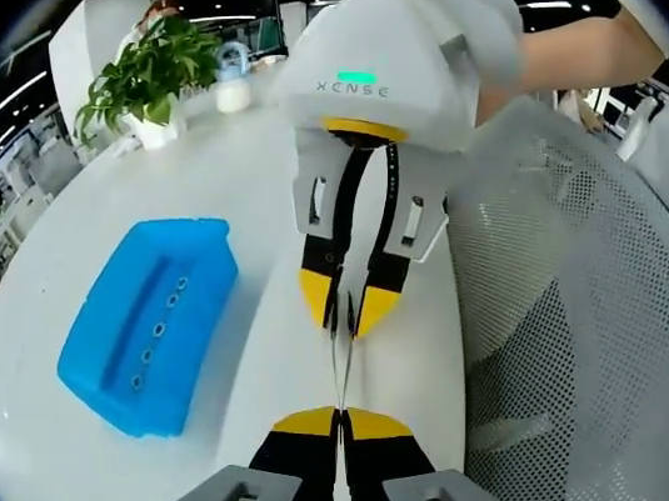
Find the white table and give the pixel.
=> (x=253, y=191)
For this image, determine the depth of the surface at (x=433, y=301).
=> 19.8 cm.
